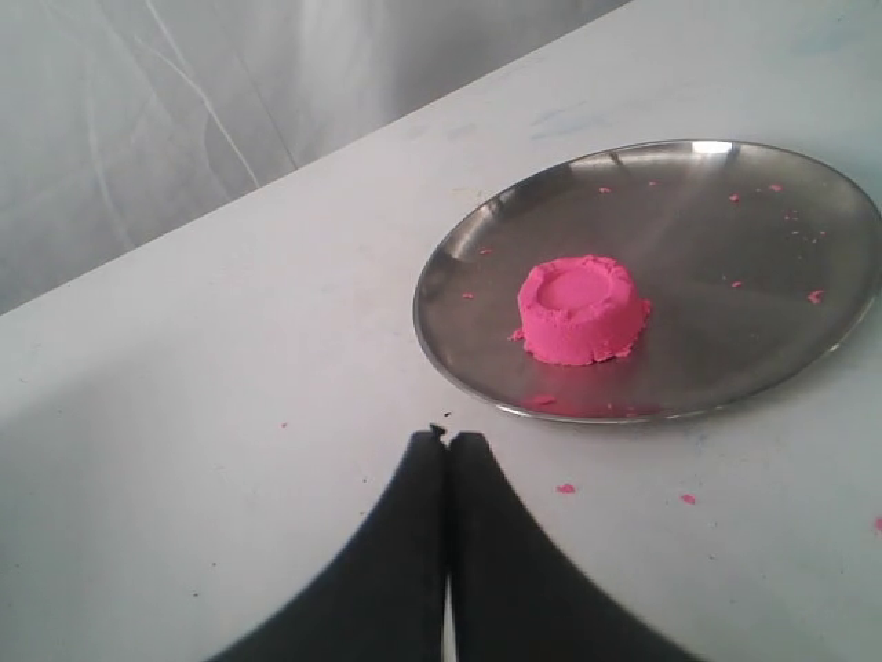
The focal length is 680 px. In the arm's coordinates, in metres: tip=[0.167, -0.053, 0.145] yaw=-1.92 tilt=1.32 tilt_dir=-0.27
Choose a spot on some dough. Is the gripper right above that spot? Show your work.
Dough: at (580, 308)
Where the gripper would land: below the picture
Gap right in the picture ≈ 0.037 m
Gap up in the picture ≈ 0.203 m
Picture right, in the arm's axes = (cos(yaw), sin(yaw)) = (cos(-1.92), sin(-1.92)) = (-0.342, -0.940)
Picture up, in the arm's axes = (-sin(yaw), cos(yaw)) = (0.940, -0.342)
Move = gap right · picture right + gap up · picture up = 0.037 · (-0.342, -0.940) + 0.203 · (0.940, -0.342) = (0.178, -0.104) m
Target = tip + move = (0.167, -0.053) + (0.178, -0.104) = (0.345, -0.157) m
Distance to move = √(0.178² + (-0.104)²) = 0.206 m
Lined up (within 0.02 m)? 0.206 ≥ 0.02, so no
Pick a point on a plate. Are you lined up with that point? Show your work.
Plate: at (717, 353)
Where the gripper would land: below the picture
Gap right in the picture ≈ 0.094 m
Gap up in the picture ≈ 0.177 m
Picture right, in the arm's axes = (cos(yaw), sin(yaw)) = (cos(-1.92), sin(-1.92)) = (-0.342, -0.940)
Picture up, in the arm's axes = (-sin(yaw), cos(yaw)) = (0.940, -0.342)
Move = gap right · picture right + gap up · picture up = 0.094 · (-0.342, -0.940) + 0.177 · (0.940, -0.342) = (0.134, -0.149) m
Target = tip + move = (0.167, -0.053) + (0.134, -0.149) = (0.301, -0.202) m
Distance to move = √(0.134² + (-0.149)²) = 0.200 m
Lined up (within 0.02 m)? 0.200 ≥ 0.02, so no
